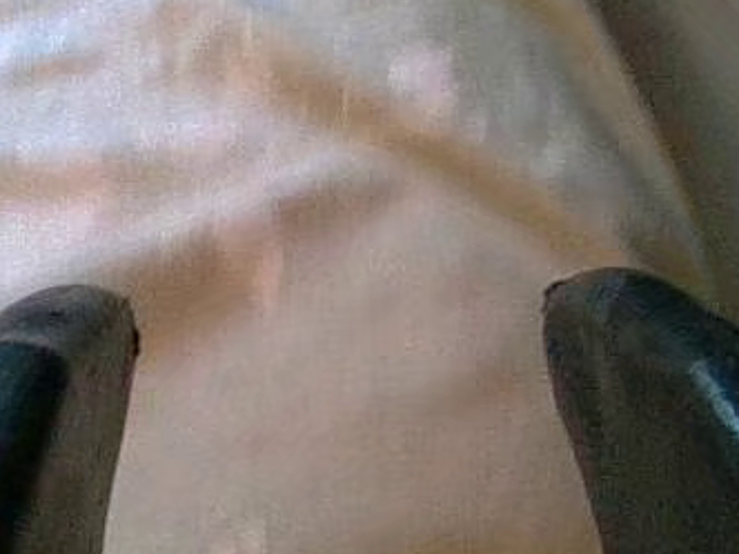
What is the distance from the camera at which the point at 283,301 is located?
224 mm

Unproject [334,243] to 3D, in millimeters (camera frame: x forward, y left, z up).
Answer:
(232, 10, 8)

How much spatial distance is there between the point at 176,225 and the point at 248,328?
4.2 centimetres

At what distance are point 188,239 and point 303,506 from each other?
0.08 meters

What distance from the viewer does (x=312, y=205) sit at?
0.24 metres

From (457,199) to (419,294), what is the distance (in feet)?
0.11

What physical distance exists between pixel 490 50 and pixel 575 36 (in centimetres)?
3.2

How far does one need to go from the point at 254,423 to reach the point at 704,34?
0.42 metres

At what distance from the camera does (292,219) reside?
0.783ft

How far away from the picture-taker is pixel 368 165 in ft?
0.82

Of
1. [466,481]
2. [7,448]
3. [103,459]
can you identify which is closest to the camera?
[7,448]

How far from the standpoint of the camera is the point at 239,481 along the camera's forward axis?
196mm

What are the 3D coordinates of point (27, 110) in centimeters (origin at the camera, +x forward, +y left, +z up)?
(29.8, 11.6, 5.6)

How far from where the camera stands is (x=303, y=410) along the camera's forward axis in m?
0.21

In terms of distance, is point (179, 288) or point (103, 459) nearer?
point (103, 459)

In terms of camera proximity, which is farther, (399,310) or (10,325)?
(399,310)

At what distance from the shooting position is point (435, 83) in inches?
10.89

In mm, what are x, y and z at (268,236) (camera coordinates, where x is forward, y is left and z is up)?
(236, 27, 10)

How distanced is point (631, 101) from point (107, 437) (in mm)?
237

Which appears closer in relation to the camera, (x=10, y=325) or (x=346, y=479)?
(x=10, y=325)

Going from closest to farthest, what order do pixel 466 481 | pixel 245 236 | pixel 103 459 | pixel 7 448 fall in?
pixel 7 448 → pixel 103 459 → pixel 466 481 → pixel 245 236

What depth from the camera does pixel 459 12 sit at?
30.3cm

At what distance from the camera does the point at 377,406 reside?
0.671ft
